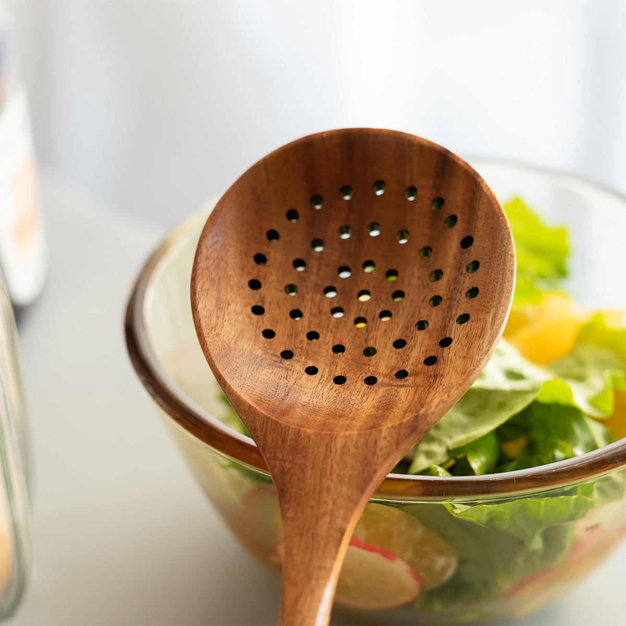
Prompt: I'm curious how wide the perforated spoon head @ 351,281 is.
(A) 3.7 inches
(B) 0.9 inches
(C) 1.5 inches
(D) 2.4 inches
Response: (A)

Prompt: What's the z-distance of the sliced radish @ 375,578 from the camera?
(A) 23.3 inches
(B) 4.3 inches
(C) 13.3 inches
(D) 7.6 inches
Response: (C)

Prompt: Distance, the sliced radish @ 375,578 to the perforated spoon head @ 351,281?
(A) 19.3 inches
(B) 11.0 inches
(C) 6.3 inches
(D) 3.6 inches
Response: (D)

